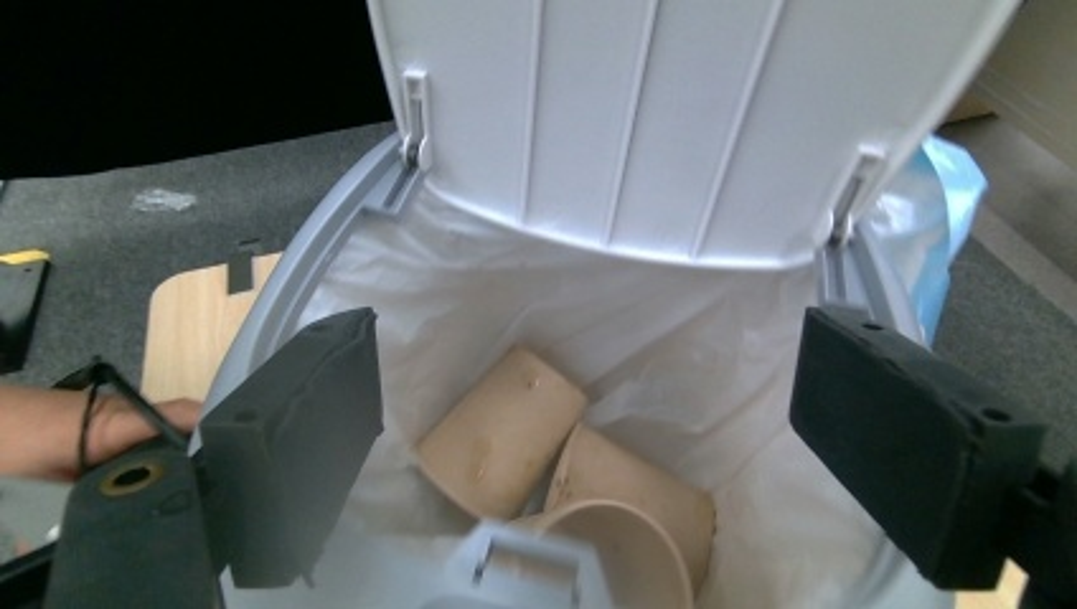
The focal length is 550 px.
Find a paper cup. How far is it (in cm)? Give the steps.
Location: (488, 450)
Edges: (450, 497), (563, 378)
Size in pixels = √((563 - 450)² + (497 - 378)²) = 164 px
True size ≈ 8.4 cm
Depth = focal length × true size / size in pixels = 550 × 8.4 / 164 = 28.2 cm
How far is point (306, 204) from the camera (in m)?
1.46
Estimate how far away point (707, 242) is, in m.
0.20
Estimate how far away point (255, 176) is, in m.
1.51
